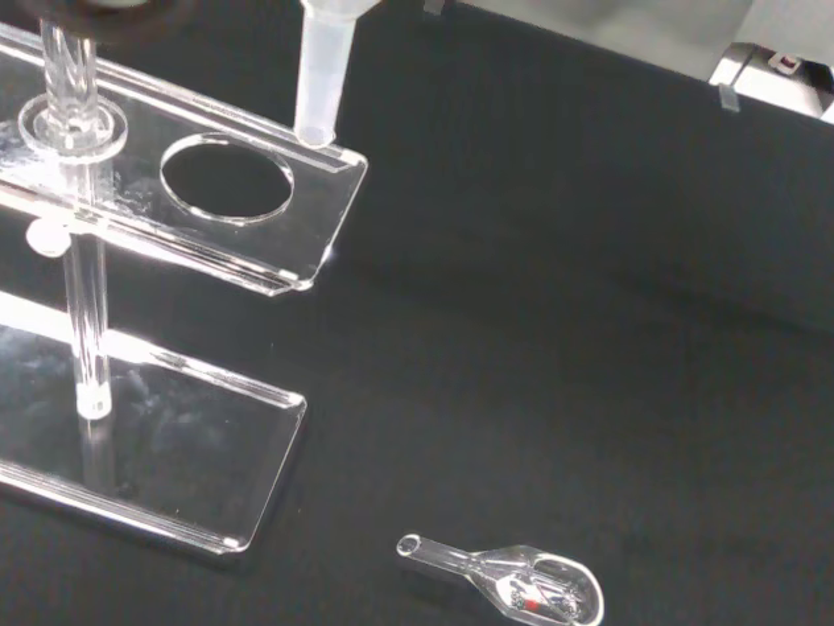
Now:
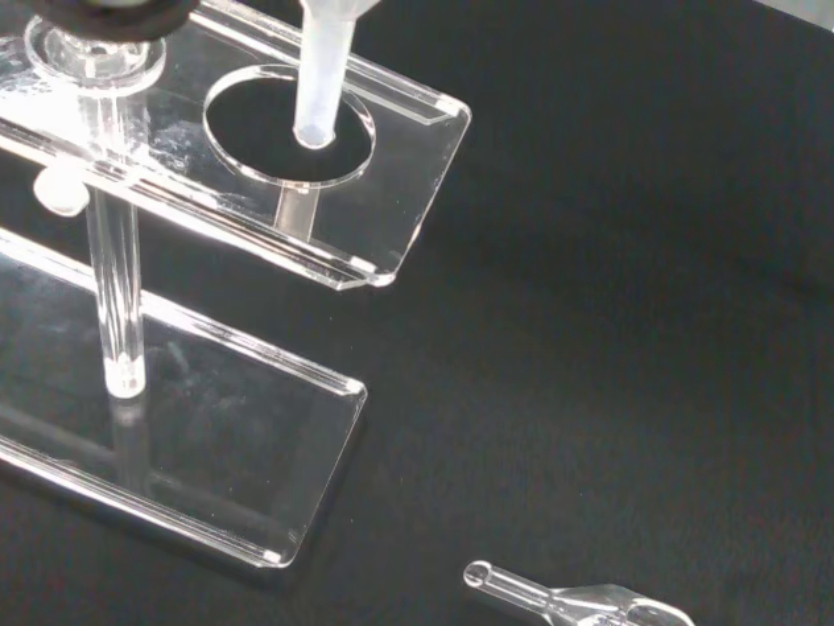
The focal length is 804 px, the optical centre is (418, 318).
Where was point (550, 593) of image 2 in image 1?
[470, 556]
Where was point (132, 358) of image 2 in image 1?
[100, 383]
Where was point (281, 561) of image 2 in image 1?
[239, 546]
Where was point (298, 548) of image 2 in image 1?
[253, 534]
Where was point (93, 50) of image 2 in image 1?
[70, 128]
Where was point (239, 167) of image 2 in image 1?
[189, 208]
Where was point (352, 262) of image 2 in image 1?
[281, 273]
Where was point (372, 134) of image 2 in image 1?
[291, 181]
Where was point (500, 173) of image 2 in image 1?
[415, 214]
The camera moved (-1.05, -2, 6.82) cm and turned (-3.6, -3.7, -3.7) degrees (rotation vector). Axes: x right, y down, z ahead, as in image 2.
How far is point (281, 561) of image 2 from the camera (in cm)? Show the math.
In image 1: (239, 546)
Lens distortion: small
Corrected for the turn = (239, 546) rotated by (3.6, 3.7, 3.7) degrees = (283, 480)
Parallax in y = 480 - 561 = -81 px
Pixels from centre = 480 - 318 = 162 px
Depth = (focal length × move down - pixels from centre × move ahead) / parallax = (804 × (-2) - 162 × 6.82) / (-81) = (-1608 - 1104.84) / (-81) = -2712.84 / (-81) = 33.5 cm
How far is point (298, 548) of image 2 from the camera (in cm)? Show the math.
In image 1: (253, 534)
Lens distortion: small
Corrected for the turn = (253, 534) rotated by (3.6, 3.7, 3.7) degrees = (297, 469)
Parallax in y = 469 - 548 = -79 px
Pixels from centre = 469 - 318 = 151 px
Depth = (focal length × move down - pixels from centre × move ahead) / parallax = (804 × (-2) - 151 × 6.82) / (-79) = (-1608 - 1029.82) / (-79) = -2637.82 / (-79) = 33.4 cm
